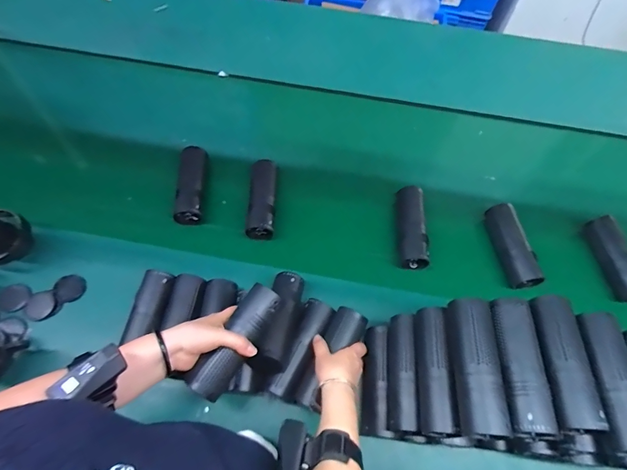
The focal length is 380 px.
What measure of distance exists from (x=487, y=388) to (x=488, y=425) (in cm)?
3.9

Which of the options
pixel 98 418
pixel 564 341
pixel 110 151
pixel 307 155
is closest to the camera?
pixel 98 418

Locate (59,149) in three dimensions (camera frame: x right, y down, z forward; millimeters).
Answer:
(-665, -225, 998)

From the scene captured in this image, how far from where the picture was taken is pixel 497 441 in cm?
55.3

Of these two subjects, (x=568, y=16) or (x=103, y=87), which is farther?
(x=568, y=16)

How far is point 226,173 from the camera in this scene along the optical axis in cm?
81.4

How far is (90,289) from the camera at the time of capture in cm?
68.8

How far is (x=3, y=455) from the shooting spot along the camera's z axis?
0.221 metres

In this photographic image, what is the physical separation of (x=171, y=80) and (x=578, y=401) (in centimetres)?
112.1

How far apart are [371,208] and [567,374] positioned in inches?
19.84

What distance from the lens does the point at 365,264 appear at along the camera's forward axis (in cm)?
89.3

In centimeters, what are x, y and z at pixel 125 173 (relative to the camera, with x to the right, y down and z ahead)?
(-51.8, -16.9, 105.2)

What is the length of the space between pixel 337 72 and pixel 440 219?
2.051 ft

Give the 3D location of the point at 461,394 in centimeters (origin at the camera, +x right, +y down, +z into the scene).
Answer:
(17.7, 19.2, 45.9)

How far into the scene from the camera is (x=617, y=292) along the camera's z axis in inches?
28.05

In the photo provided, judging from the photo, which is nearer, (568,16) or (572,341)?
(572,341)

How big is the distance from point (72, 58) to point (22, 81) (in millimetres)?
189

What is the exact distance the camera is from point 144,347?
46.3cm

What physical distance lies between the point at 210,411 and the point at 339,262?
43.3cm

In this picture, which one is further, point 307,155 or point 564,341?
point 307,155

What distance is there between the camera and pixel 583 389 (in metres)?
0.452

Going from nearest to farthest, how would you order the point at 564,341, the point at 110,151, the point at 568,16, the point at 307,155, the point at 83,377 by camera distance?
1. the point at 83,377
2. the point at 564,341
3. the point at 110,151
4. the point at 307,155
5. the point at 568,16

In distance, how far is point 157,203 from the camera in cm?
108.5
